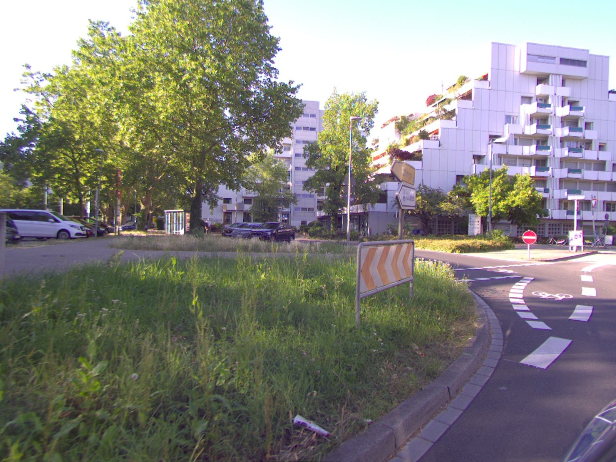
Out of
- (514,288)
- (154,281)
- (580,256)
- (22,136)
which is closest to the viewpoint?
(154,281)

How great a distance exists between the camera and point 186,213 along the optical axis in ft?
124

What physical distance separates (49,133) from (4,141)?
144 inches

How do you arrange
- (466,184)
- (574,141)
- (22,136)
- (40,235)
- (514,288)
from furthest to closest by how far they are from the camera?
(574,141) → (466,184) → (22,136) → (40,235) → (514,288)

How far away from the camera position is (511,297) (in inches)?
320

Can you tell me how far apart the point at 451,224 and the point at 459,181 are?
228 inches

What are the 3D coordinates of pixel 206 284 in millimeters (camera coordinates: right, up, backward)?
(-1543, -783, -5796)

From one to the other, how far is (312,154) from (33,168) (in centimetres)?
2800

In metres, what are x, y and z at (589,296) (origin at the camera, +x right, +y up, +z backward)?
(5.90, -1.32, -8.15)

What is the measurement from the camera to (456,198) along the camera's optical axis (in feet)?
148

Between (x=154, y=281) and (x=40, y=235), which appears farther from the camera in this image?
(x=40, y=235)

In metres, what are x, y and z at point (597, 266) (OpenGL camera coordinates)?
(10.43, -1.24, -14.01)

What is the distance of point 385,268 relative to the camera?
16.6 feet

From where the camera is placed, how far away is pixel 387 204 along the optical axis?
49199 mm

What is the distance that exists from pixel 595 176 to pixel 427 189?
2854 cm

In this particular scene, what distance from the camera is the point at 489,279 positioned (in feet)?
35.0

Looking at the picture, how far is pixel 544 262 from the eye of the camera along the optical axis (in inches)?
600

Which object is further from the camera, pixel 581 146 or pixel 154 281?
pixel 581 146

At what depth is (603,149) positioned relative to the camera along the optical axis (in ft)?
178

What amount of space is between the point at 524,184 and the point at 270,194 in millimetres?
45414

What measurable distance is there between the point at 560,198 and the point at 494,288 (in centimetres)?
5365

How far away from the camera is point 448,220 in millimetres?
51269

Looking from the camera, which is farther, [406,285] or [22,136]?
[22,136]
